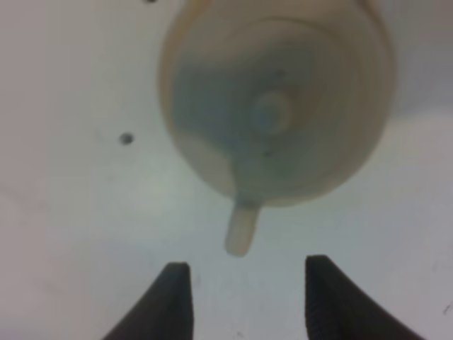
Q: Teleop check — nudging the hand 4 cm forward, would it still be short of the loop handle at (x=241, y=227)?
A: Yep
